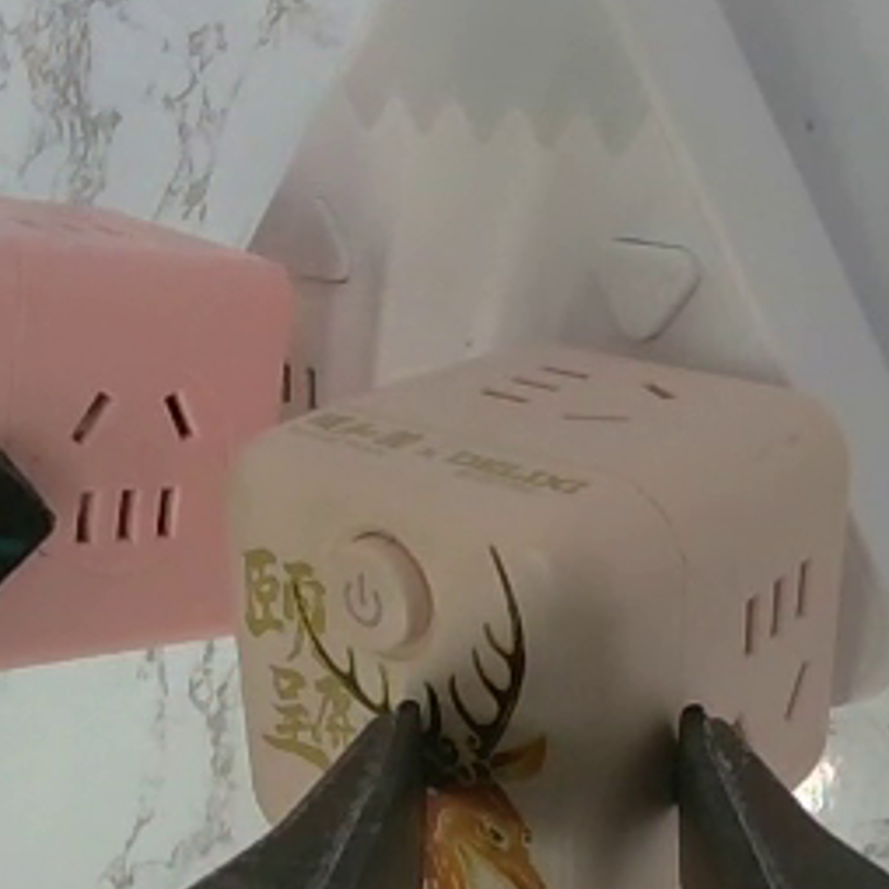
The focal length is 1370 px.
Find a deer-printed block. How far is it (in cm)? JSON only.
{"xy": [551, 547], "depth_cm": 13.2}
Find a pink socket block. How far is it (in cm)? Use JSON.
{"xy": [92, 344], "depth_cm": 17.9}
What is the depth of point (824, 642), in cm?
17.5
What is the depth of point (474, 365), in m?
0.178
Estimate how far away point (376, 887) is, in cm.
10.6
